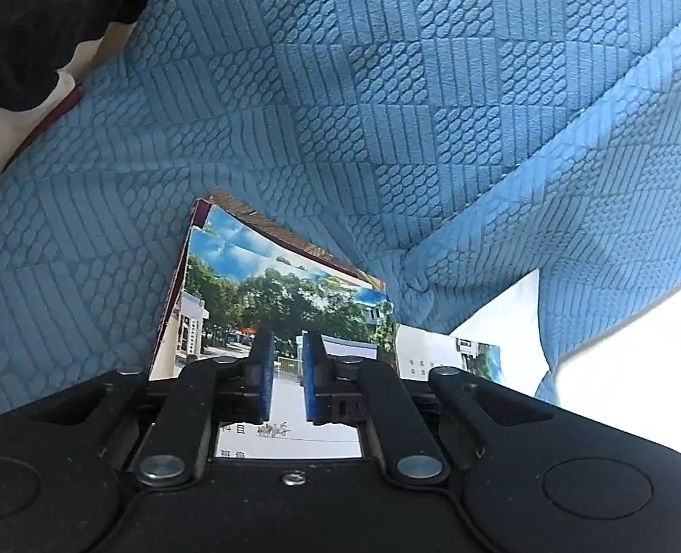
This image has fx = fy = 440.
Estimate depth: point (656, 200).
39.9 cm
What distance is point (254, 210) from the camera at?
36.4 cm
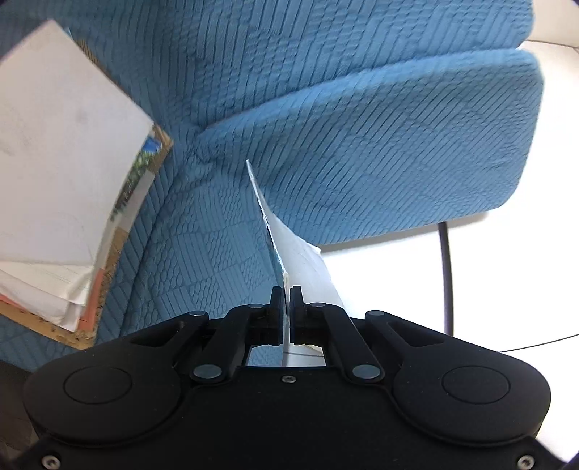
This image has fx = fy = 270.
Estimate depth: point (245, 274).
46.7 cm
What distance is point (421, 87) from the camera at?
27.1 cm
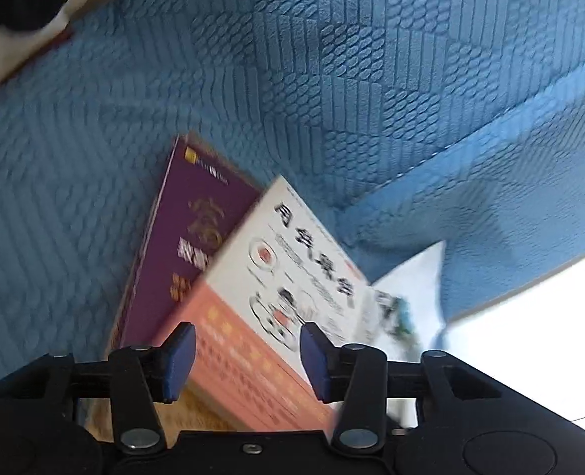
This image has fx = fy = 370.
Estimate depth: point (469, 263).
57.8 cm
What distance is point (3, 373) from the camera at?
14.4 cm
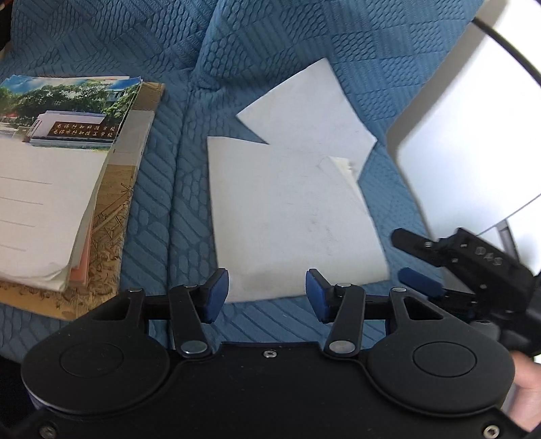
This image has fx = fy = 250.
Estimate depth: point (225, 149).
26.2 cm
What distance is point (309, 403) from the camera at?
4.2 cm
